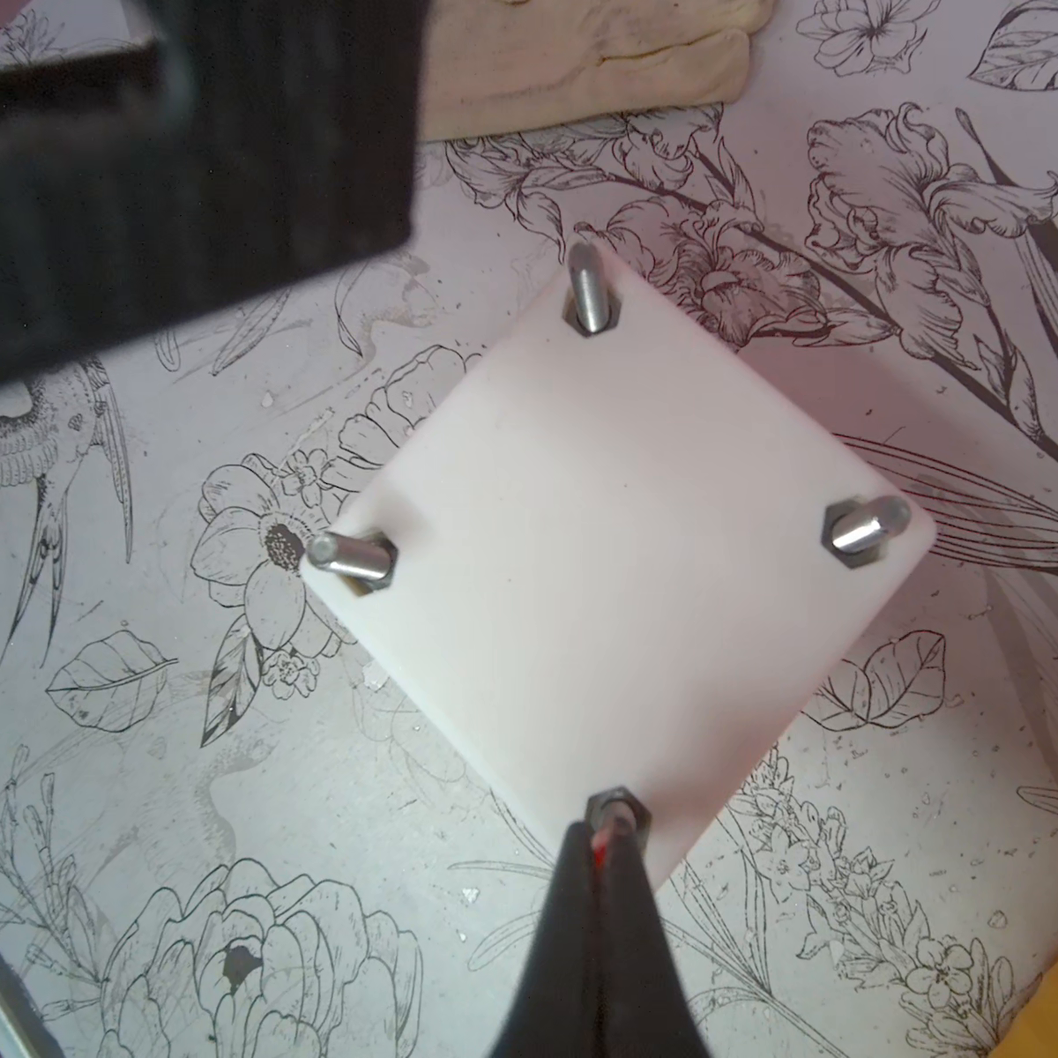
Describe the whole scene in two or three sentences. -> A white square plate with a metal bolt and nut near each corner sits on a pale surface printed with black line drawings of flowers, leaves and a bird. Dark gripper parts reach in from the upper left and the bottom of the view. A cream-coloured object lies at the top edge, and a bit of yellow shows in the lower right corner.
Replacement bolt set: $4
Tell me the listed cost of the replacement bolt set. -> The replacement bolt set costs $4.
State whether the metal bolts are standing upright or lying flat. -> Standing upright
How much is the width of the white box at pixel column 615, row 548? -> 106mm
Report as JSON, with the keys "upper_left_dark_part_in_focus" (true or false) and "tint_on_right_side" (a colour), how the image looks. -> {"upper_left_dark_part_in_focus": false, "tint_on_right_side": "pink"}
